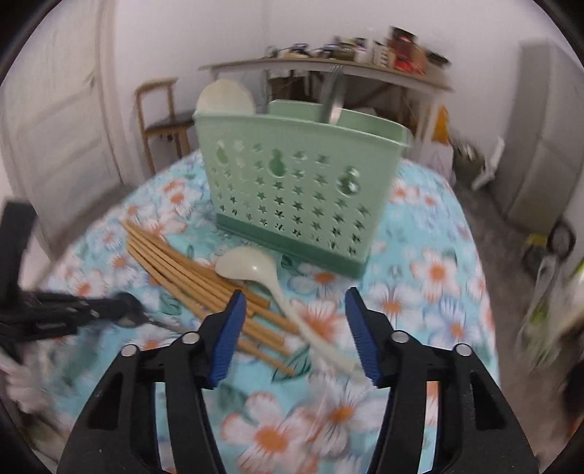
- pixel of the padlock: Padlock not visible.
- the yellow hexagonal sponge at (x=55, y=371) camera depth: Not in frame.
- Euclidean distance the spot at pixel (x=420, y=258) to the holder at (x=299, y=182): 6.6 inches.
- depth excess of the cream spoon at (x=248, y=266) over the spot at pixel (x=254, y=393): 2.4 inches.
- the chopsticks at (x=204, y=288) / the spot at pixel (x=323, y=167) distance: 5.9 inches.
